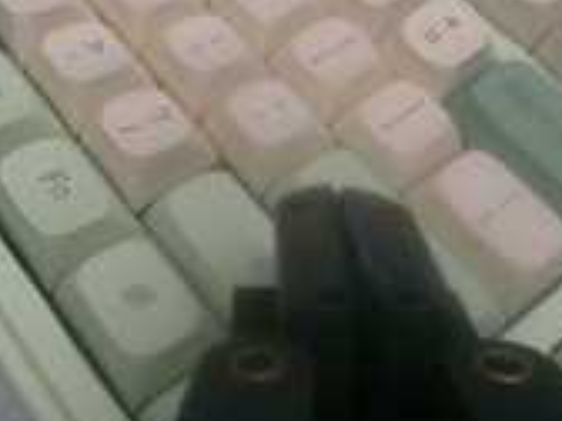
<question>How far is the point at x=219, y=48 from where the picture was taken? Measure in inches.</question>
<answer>Depth: 5.2 in.</answer>
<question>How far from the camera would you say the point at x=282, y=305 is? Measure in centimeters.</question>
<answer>It's about 7.7 cm away.</answer>
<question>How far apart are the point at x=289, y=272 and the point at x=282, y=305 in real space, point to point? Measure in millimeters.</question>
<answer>6 mm</answer>
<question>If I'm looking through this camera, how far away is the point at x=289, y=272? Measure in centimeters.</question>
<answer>About 8.2 cm.</answer>
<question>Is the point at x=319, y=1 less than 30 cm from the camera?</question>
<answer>Yes.</answer>
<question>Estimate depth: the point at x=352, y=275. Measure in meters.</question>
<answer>Around 0.082 m.</answer>
